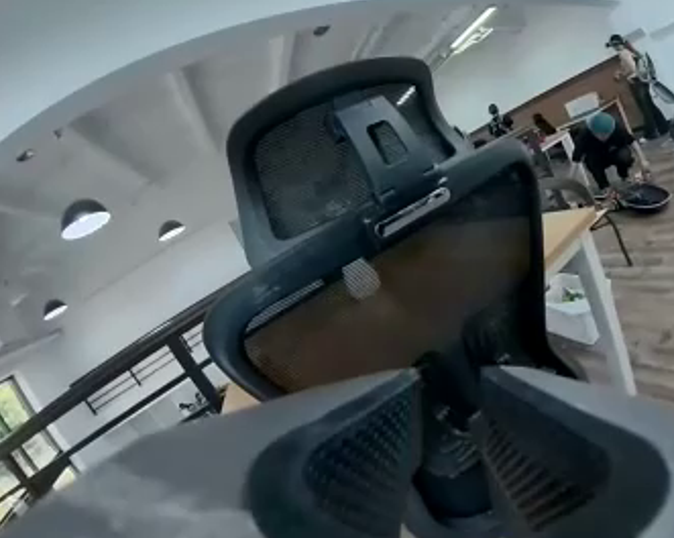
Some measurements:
From where the picture was taken, the spot at pixel 520,217 is about 0.419 m away.
When the spot at pixel 412,172 and the spot at pixel 231,355 are compared by camera distance, the farther is the spot at pixel 231,355.
In this image, the spot at pixel 626,141 is behind the spot at pixel 363,92 by roughly 1.508 m.
Between the spot at pixel 359,78 and the spot at pixel 611,251, the one more in the foreground is the spot at pixel 359,78.
Straight-line distance, the spot at pixel 363,92 to the spot at pixel 611,251: 2.121 m.
